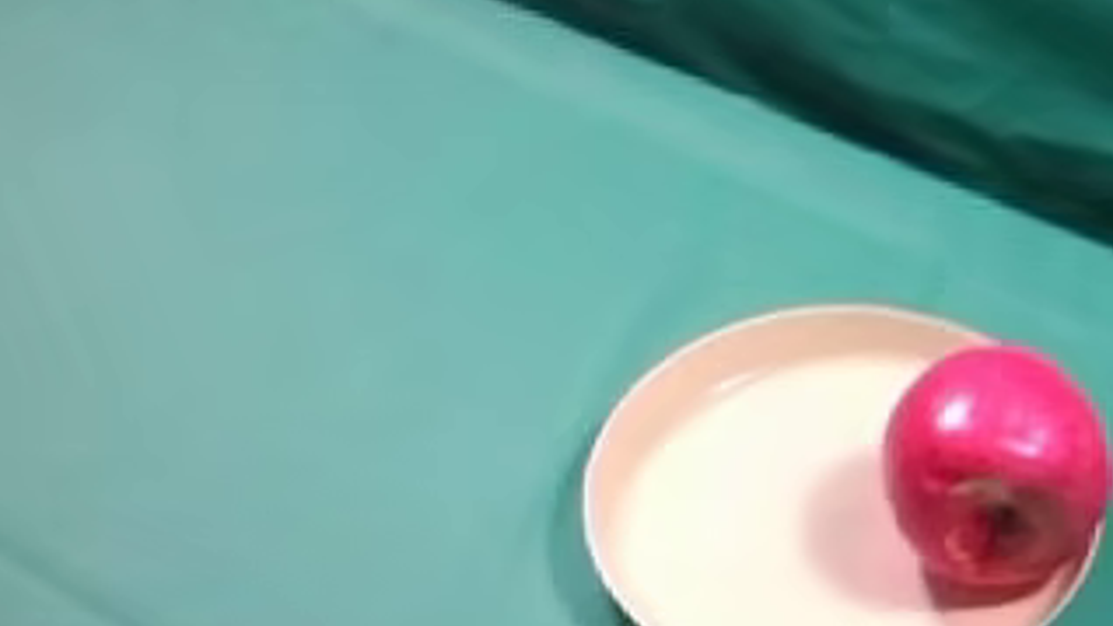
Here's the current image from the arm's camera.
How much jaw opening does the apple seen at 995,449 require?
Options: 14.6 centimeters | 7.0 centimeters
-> 7.0 centimeters
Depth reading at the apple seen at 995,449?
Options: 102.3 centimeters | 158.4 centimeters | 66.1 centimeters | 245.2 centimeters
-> 66.1 centimeters
